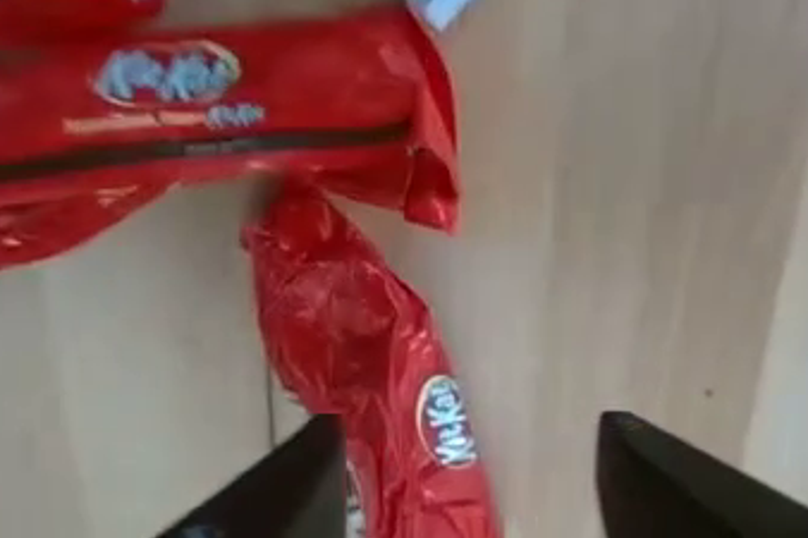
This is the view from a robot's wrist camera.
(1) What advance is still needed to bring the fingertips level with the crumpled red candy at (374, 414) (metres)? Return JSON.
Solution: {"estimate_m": 0.013}
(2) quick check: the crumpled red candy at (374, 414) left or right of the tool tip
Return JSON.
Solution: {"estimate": "left"}
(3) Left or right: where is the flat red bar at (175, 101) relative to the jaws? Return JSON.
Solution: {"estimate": "left"}
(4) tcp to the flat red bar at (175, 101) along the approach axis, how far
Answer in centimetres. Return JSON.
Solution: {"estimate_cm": 1.2}
